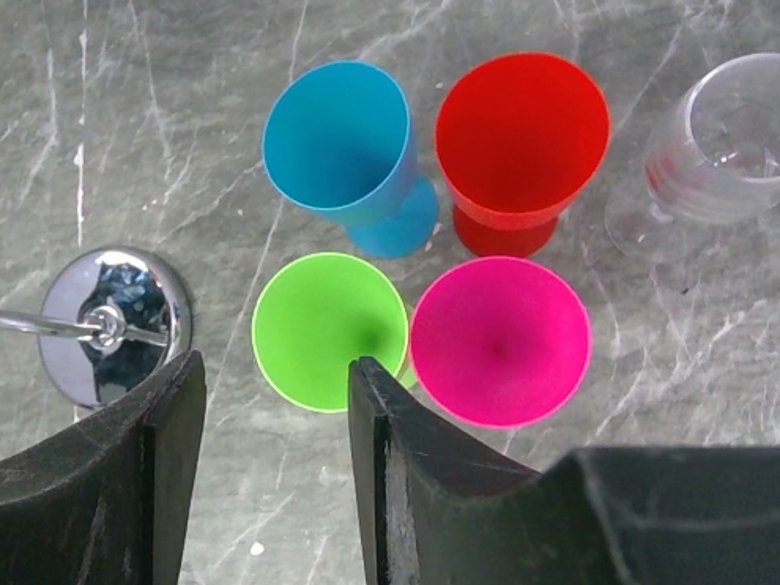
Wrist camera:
1. width of the blue cup at x=339, y=136? No need to be exact. Don't use digits.
three inches
2. Where along the depth axis is the red cup at x=525, y=120, counting from the camera? No need to be exact. Don't use digits.
fourteen inches
3. Give me the depth of the blue cup at x=339, y=136. No need to be exact. Don't use digits.
sixteen inches
